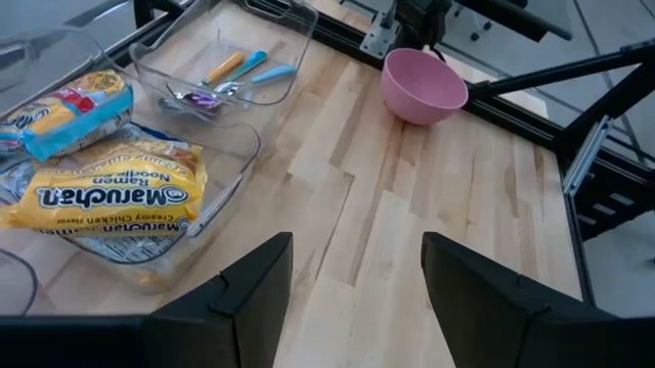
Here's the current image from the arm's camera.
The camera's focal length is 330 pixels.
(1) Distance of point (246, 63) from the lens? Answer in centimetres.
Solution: Depth: 53.9cm.
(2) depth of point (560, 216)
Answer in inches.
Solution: About 21.8in from the camera.
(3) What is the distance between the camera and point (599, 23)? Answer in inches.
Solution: Depth: 146.0in.
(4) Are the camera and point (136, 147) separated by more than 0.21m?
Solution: yes
